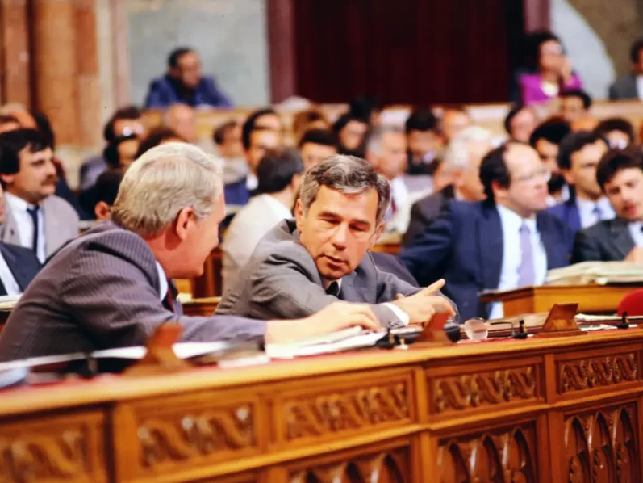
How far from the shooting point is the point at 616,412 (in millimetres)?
5459

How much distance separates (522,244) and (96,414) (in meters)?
7.60

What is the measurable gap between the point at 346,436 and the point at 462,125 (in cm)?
1225

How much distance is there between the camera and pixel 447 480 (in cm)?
444

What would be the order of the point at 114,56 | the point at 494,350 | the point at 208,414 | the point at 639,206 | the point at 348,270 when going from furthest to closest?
the point at 114,56
the point at 639,206
the point at 348,270
the point at 494,350
the point at 208,414

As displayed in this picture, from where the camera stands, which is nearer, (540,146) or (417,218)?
(417,218)

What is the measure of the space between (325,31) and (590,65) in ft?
10.1

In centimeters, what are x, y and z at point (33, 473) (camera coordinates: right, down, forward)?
(-43, 35, 302)

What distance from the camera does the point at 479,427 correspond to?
4.62 metres

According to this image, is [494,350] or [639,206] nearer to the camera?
[494,350]

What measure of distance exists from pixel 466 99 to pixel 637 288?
1428 cm

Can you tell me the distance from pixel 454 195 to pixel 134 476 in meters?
8.89

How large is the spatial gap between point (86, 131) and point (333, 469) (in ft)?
43.2

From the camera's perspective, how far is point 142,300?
14.9 ft

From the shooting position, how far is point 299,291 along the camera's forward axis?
17.9ft

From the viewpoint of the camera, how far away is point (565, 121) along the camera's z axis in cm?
1487

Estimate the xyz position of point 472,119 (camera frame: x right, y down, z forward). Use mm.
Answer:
(1315, -1058, 17614)

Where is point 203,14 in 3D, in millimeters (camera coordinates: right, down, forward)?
(-1199, -2303, 20610)

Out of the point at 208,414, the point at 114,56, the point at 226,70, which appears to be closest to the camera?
the point at 208,414

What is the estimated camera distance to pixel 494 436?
4702mm

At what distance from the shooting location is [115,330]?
4.49 m

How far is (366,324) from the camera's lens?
4.71m

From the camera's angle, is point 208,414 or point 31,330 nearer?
point 208,414
